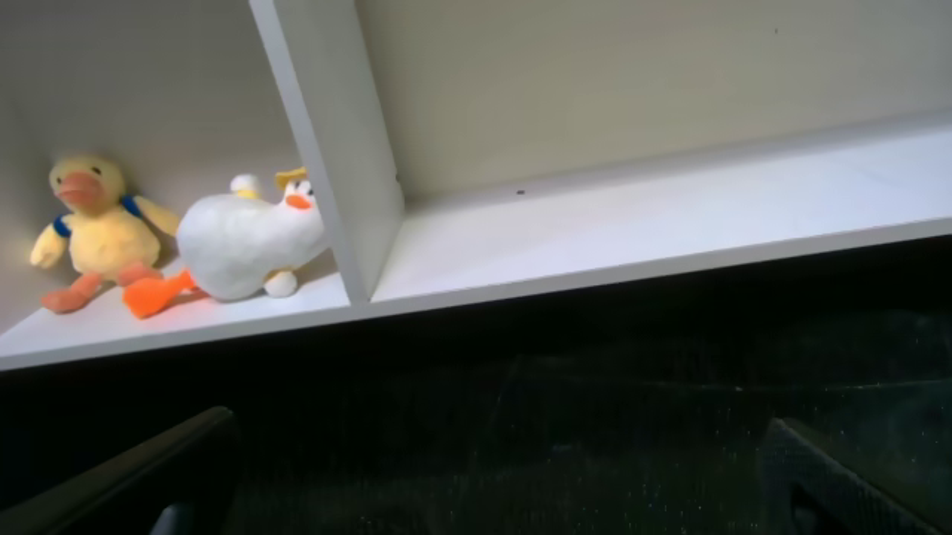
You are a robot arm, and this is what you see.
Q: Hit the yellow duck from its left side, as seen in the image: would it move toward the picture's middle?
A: Yes
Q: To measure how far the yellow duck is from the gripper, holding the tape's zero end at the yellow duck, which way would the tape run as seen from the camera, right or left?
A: Right
